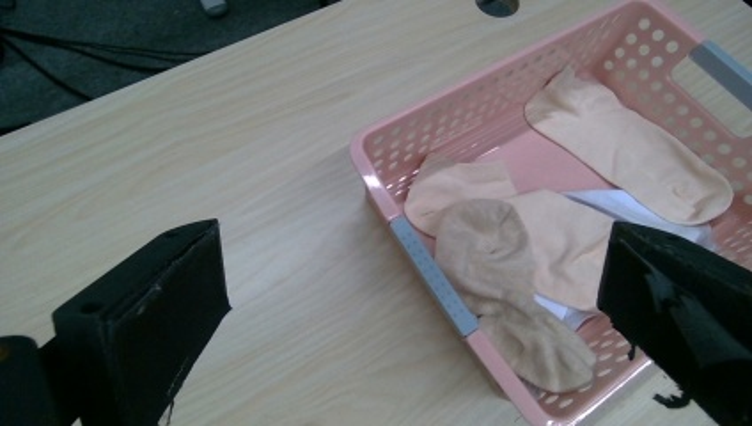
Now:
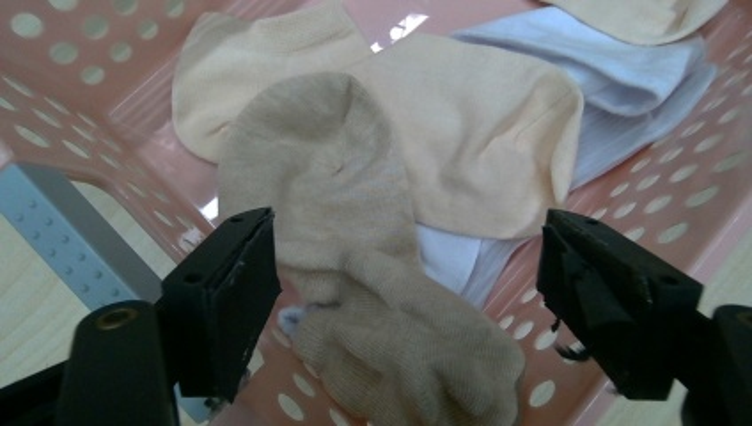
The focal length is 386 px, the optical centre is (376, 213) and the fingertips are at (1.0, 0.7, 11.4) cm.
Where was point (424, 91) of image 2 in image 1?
[547, 221]
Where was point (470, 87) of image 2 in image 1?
[573, 225]
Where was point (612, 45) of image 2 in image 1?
[655, 219]
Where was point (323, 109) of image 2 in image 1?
[493, 218]
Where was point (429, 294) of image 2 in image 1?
[552, 317]
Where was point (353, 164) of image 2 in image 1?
[502, 249]
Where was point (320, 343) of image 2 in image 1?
[492, 331]
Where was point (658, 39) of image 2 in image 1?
[684, 222]
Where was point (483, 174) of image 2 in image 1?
[574, 272]
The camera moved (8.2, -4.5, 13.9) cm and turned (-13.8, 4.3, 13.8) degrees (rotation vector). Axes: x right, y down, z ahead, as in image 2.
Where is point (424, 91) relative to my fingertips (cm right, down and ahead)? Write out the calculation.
In image 1: (547, 221)
Lens distortion: small
Corrected for the turn = (547, 221) rotated by (13.8, -4.3, -13.8) degrees = (505, 90)
Shift in x = 505 - 424 = 81 px
Pixels from centre = 505 - 376 = 129 px
Depth = (focal length · move right - pixels from centre · move ahead) / shift = (386 · 8.2 - 129 · 13.9) / 81 = (3165.2 - 1793.1) / 81 = 1372.1 / 81 = 16.9 cm
Right of the camera = (x - centre x) · depth / focal length = (424 - 376) · 16.9 / 386 = 2.1 cm
Down from the camera = (y - centre y) · depth / focal length = (91 - 213) · 16.9 / 386 = -5.3 cm
Offset = (right, down, depth) - fingertips = (2.1, -5.3, 16.9) - (1.0, 0.7, 11.4) = (1.1, -6.0, 5.5) cm
Between the fingers? no
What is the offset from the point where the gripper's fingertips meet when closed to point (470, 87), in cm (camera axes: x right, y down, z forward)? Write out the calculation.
In image 1: (573, 225)
Lens distortion: small
Corrected for the turn = (573, 225) rotated by (13.8, -4.3, -13.8) degrees = (530, 88)
Shift in x = 530 - 470 = 60 px
Pixels from centre = 530 - 376 = 154 px
Depth = (focal length · move right - pixels from centre · move ahead) / shift = (386 · 8.2 - 154 · 13.9) / 60 = (3165.2 - 2140.6) / 60 = 1024.6 / 60 = 17.1 cm
Right of the camera = (x - centre x) · depth / focal length = (470 - 376) · 17.1 / 386 = 4.2 cm
Down from the camera = (y - centre y) · depth / focal length = (87 - 213) · 17.1 / 386 = -5.6 cm
Offset = (right, down, depth) - fingertips = (4.2, -5.6, 17.1) - (1.0, 0.7, 11.4) = (3.2, -6.3, 5.7) cm
Between the fingers? no
